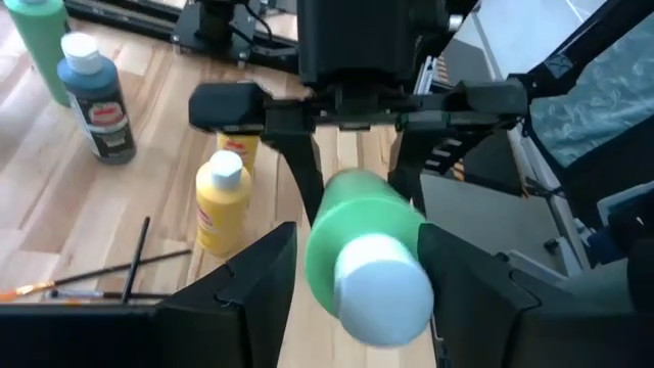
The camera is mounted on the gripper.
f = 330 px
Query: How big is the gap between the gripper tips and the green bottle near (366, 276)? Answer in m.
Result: ~0.025 meters
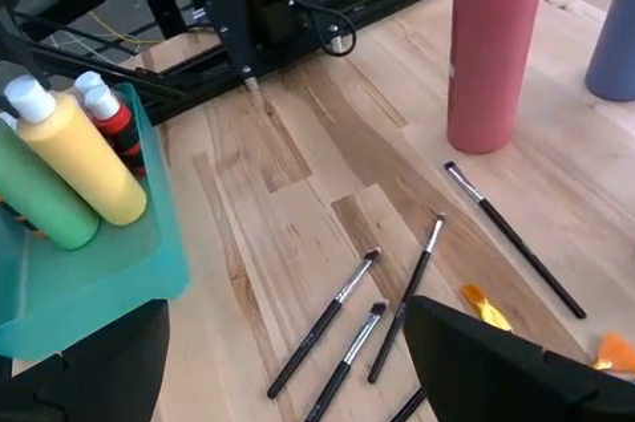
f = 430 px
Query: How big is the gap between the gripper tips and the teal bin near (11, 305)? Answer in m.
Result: ~0.389 meters
